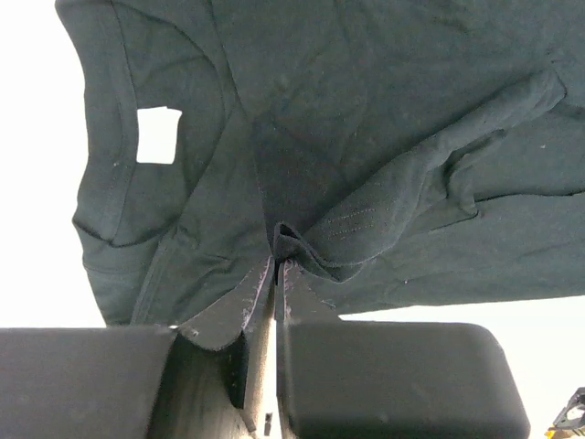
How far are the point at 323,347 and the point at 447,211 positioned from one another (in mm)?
274

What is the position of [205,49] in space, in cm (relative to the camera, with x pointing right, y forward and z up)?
(-4.8, 20.1, 10.0)

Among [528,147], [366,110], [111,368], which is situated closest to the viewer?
[111,368]

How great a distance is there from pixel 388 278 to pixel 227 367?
274mm

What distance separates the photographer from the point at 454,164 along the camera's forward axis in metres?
0.259

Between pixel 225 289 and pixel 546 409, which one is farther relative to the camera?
pixel 546 409

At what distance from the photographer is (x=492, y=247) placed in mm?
299

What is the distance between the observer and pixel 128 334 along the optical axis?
0.034 m

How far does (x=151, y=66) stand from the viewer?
20.0 centimetres

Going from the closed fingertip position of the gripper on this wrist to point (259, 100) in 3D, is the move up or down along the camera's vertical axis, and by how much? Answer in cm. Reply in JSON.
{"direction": "up", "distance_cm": 9.4}

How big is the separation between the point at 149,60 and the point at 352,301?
0.769ft

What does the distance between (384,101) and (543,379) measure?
42.2 centimetres

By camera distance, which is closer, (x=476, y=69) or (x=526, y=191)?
(x=476, y=69)

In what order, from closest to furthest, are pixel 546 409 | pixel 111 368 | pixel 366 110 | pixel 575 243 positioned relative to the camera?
pixel 111 368, pixel 366 110, pixel 575 243, pixel 546 409

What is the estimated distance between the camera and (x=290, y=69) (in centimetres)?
21.6

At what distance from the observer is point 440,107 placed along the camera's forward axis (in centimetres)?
24.1

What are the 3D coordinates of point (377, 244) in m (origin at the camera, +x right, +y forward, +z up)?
(0.055, 0.222, -0.012)

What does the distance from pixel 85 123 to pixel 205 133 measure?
0.224ft

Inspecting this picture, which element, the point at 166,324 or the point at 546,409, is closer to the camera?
the point at 166,324

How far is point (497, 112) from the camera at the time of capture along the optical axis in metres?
0.239

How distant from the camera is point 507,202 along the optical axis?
0.281 metres

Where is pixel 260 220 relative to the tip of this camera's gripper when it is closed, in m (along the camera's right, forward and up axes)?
(-0.015, 0.108, 0.020)

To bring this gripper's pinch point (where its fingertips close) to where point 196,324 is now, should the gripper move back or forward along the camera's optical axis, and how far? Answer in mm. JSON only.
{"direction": "back", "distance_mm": 70}

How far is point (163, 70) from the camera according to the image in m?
0.202

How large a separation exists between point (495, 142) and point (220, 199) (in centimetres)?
20.1

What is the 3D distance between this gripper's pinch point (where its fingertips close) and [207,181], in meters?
0.111

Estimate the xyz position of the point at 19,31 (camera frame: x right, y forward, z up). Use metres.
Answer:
(-0.138, 0.181, 0.099)
